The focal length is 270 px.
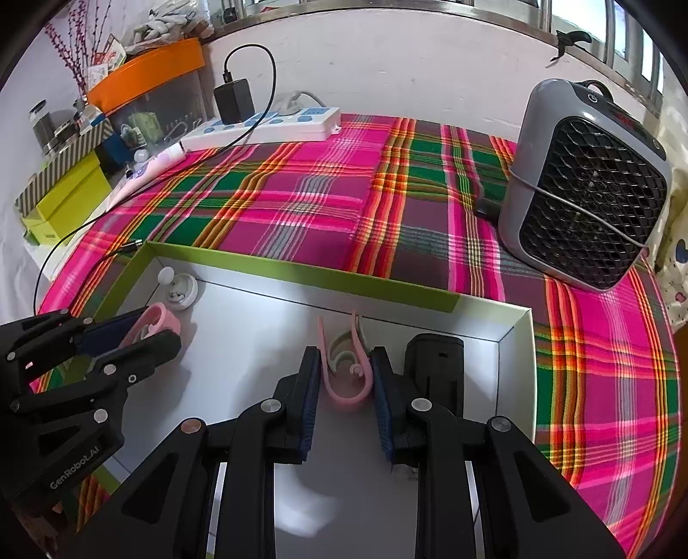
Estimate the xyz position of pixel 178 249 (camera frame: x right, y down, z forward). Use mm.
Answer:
(-103, -25, 143)

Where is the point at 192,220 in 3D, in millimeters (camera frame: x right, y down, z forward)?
(-139, -63, 212)

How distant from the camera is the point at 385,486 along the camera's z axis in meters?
0.092

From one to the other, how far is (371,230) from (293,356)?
0.340 ft

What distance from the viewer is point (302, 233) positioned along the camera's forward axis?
0.612 ft

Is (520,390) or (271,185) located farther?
(271,185)

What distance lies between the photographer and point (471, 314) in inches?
4.49

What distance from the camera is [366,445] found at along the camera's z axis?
0.105 metres

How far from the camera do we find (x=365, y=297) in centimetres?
12.7

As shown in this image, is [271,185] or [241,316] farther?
[271,185]

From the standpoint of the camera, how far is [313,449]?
0.105 metres

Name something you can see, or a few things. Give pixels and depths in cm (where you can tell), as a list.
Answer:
- small white round light (179, 287): 14.3 cm
- orange-lidded bin (141, 73)
- black block (434, 365): 10.5 cm
- grey fan heater (588, 184)
- white power strip (266, 126): 28.5 cm

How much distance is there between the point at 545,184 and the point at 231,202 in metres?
0.244

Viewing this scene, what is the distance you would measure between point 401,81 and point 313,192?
32.2 cm

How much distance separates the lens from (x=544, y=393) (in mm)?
107

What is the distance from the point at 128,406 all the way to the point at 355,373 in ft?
0.481

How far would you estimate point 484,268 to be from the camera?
0.159m
